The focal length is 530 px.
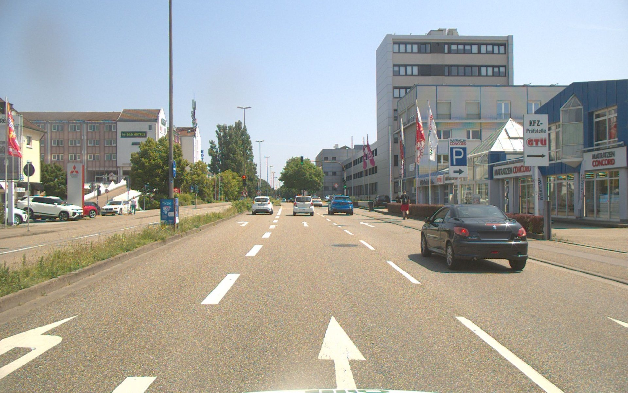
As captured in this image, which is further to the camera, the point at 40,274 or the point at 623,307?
the point at 40,274

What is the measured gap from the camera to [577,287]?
30.4ft

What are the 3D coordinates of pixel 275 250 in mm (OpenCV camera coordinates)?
(-1234, 1540, 14965)

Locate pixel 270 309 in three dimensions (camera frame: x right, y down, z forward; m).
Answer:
(-0.67, 1.51, 7.17)

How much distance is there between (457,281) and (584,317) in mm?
3086

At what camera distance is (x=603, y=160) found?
26.6 metres

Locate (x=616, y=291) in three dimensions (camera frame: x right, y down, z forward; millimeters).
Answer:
(4943, 1558, 8786)

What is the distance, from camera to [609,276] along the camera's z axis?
10.3 m

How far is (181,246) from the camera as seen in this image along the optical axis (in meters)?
15.8

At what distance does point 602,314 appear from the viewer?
7.13 m

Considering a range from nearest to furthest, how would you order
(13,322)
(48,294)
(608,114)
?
(13,322) < (48,294) < (608,114)

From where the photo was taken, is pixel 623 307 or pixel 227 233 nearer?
pixel 623 307

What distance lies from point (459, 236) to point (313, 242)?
7.69 meters

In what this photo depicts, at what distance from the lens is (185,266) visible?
11516 mm

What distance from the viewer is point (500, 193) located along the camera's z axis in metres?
39.9

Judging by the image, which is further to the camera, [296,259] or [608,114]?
[608,114]

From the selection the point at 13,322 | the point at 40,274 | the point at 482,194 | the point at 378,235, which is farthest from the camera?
the point at 482,194

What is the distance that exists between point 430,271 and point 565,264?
3.36m

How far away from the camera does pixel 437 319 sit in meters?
6.75

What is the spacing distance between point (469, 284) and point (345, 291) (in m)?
2.53

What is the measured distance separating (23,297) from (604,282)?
9663 mm

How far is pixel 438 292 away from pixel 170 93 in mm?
13691

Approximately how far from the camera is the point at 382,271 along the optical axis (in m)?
11.2
